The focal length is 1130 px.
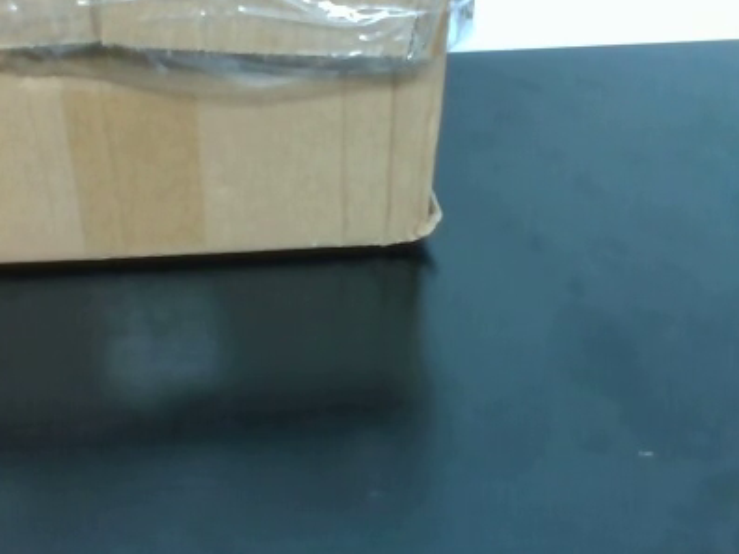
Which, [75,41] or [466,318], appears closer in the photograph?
[75,41]

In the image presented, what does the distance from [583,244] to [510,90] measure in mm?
141

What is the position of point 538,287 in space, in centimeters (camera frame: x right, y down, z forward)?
(7.3, 0.4, 48.8)

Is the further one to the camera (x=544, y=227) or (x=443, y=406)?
(x=544, y=227)

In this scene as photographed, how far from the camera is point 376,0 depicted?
41.5cm

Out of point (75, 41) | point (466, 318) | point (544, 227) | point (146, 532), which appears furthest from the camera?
point (544, 227)

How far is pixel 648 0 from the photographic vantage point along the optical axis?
0.673 meters

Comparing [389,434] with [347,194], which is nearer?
[389,434]

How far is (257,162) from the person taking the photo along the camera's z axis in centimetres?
46.3

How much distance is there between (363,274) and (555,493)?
0.141 m

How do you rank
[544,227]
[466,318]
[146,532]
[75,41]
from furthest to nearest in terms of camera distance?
[544,227] > [466,318] > [75,41] > [146,532]

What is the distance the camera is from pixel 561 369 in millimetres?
447

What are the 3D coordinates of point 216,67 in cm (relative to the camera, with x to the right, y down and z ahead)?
(-5.7, -7.8, 42.8)

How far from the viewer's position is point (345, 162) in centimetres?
46.8

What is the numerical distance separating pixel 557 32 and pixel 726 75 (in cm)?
9.9

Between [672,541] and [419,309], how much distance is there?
0.145 m

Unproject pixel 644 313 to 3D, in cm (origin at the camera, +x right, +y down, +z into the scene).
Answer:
(11.6, 1.5, 47.8)

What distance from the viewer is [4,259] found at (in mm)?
477

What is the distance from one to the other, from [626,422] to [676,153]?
20.3 centimetres

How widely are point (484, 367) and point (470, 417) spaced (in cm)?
3.0

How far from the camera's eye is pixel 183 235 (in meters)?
0.481

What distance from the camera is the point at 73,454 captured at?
0.400m

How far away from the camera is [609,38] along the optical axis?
68.4cm
